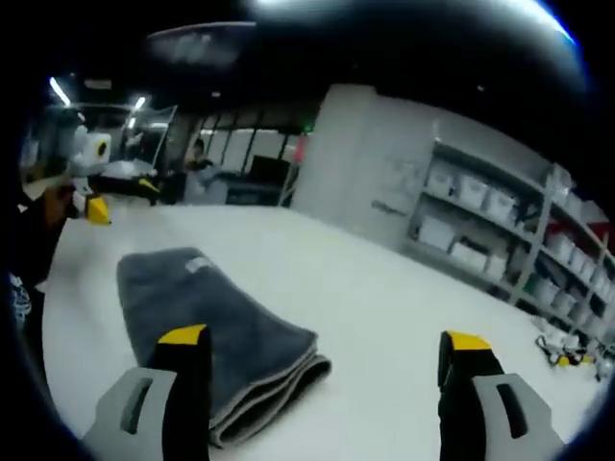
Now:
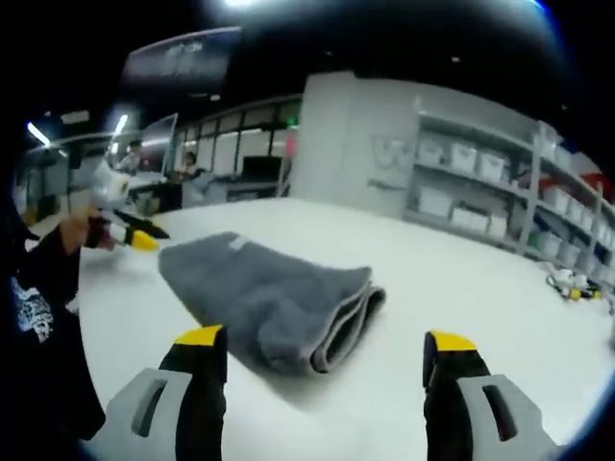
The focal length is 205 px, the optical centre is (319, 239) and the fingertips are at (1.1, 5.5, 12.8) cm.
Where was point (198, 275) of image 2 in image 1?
[143, 297]
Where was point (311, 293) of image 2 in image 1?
[247, 349]
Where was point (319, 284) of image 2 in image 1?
[259, 340]
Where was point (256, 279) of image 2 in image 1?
[195, 316]
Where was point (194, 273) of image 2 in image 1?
[141, 293]
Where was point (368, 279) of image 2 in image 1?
[312, 347]
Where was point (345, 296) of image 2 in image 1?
[277, 365]
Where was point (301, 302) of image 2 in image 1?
[232, 356]
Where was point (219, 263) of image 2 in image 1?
[168, 287]
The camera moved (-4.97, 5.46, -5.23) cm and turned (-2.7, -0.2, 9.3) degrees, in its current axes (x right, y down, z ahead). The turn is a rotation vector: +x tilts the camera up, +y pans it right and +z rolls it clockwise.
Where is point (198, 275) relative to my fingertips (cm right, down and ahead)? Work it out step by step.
Match in image 1: (143, 297)
Lens distortion: too large to triangulate
Depth ≈ 24.7 cm
Right of the camera ≈ -16.9 cm
Down from the camera ≈ 5.0 cm
Offset = (right, down, depth) - fingertips = (-16.9, 5.0, 24.7) - (1.1, 5.5, 12.8) = (-18.0, -0.5, 11.9) cm
If I closed now, would that point be between the fingertips? no
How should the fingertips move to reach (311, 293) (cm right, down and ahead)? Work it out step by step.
Match in image 1: (247, 349)
Lens distortion: too large to triangulate
Depth ≈ 23.9 cm
Right of the camera = (x - centre x) × depth / focal length = (311 - 319) × 23.9 / 205 = -0.9 cm
Down from the camera = (y - centre y) × depth / focal length = (293 - 239) × 23.9 / 205 = 6.3 cm
Offset = (right, down, depth) - fingertips = (-0.9, 6.3, 23.9) - (1.1, 5.5, 12.8) = (-2.0, 0.8, 11.1) cm
If I closed now, would that point be between the fingertips? no
